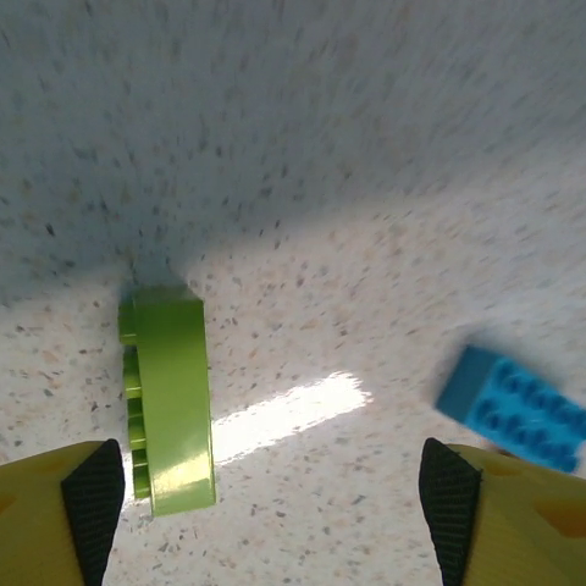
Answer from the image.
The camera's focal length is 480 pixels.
(1) Say which is nearer to the lens: the green lego at pixel column 161, row 320 or the blue lego at pixel column 492, row 396.
Solution: the green lego
(2) How wide is the blue lego at pixel column 492, row 396 where the fingers would close on it? No need to be exact.
Solution: 32mm
(3) What's the length of the vector from the green lego at pixel column 161, row 320 to the blue lego at pixel column 492, row 396? No need to be exact.
Solution: 133mm
(4) What is the maximum extent of the green lego at pixel column 161, row 320? No need to be exact.
Solution: 69mm
